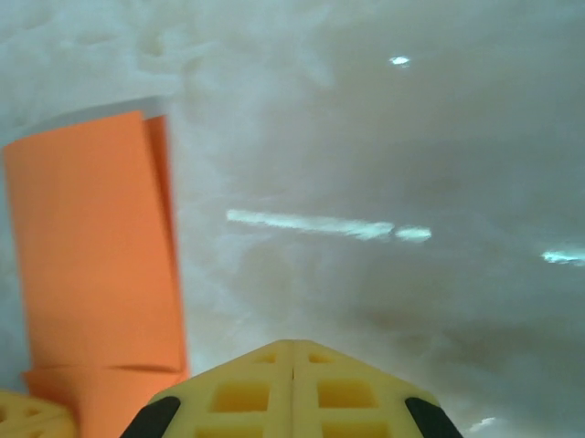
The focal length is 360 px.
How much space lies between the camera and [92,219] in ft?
0.497

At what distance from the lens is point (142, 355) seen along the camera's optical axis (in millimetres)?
143

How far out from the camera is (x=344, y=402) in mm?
72

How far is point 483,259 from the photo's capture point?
93 mm

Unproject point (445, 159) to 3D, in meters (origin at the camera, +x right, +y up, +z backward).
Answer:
(0.041, 0.017, -0.095)

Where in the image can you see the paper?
(92, 245)

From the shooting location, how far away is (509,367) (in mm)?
91

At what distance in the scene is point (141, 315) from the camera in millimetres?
142

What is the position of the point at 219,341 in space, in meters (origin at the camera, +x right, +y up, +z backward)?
(-0.026, -0.042, -0.127)

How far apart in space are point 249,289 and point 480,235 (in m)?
0.072

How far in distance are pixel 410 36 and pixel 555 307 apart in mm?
79

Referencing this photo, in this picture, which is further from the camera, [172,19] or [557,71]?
[172,19]

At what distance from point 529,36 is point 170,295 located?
0.136m

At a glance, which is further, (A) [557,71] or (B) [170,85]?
(B) [170,85]

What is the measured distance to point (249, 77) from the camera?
0.386ft

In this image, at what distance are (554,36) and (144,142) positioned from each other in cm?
13.1

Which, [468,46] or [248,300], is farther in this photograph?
[248,300]

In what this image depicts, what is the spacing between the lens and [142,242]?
14.0 cm
